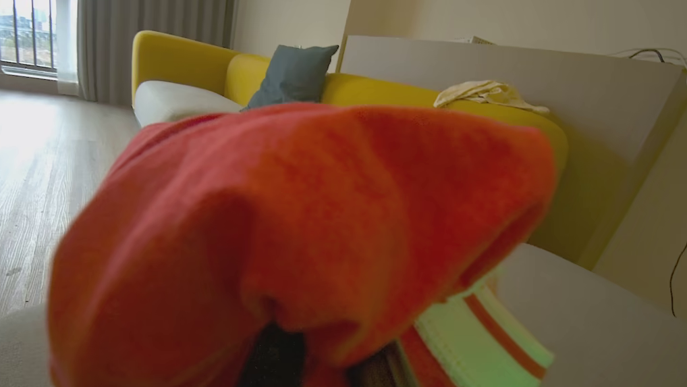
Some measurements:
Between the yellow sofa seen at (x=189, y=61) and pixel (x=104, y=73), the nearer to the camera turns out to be the yellow sofa seen at (x=189, y=61).
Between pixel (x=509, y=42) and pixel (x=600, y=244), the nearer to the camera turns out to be pixel (x=600, y=244).
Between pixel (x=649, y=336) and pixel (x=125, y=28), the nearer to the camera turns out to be pixel (x=649, y=336).
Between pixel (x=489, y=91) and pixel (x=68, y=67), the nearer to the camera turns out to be pixel (x=489, y=91).
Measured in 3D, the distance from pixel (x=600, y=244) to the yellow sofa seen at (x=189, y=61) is 248 cm.
